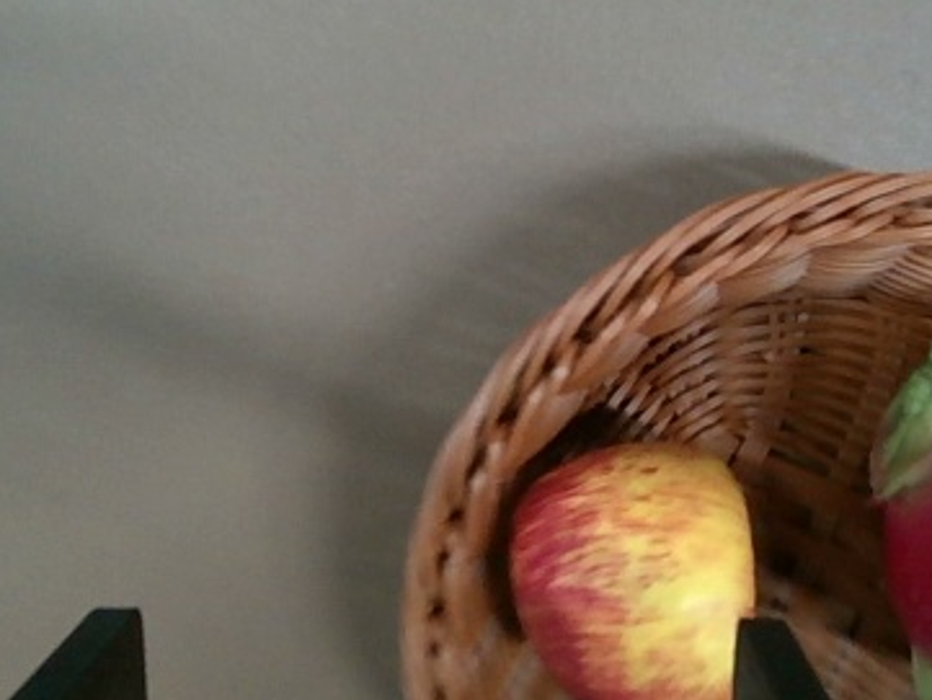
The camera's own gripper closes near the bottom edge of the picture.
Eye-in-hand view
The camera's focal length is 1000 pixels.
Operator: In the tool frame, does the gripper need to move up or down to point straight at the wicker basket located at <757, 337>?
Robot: up
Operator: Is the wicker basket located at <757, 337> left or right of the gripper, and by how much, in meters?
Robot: 0.085 to the right
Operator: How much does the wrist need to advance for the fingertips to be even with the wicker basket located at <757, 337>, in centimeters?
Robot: 13.5
